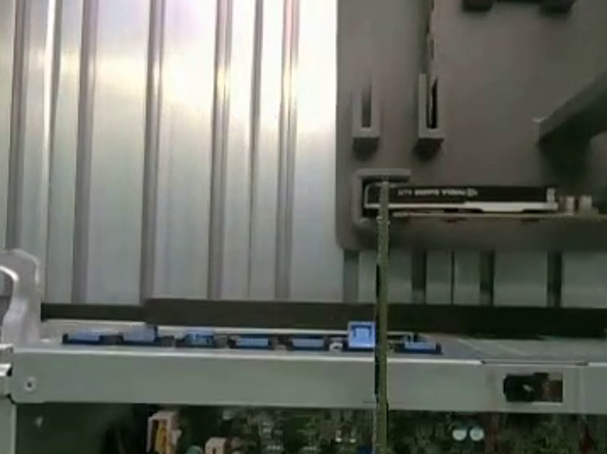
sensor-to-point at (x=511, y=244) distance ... 38.3 cm.
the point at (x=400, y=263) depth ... 38.8 cm.
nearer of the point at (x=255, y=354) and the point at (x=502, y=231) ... The point at (x=255, y=354).
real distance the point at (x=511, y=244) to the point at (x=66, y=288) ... 25.9 cm.
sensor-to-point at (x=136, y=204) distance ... 39.8 cm.
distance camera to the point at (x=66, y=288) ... 39.4 cm.
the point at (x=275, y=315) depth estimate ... 37.2 cm.
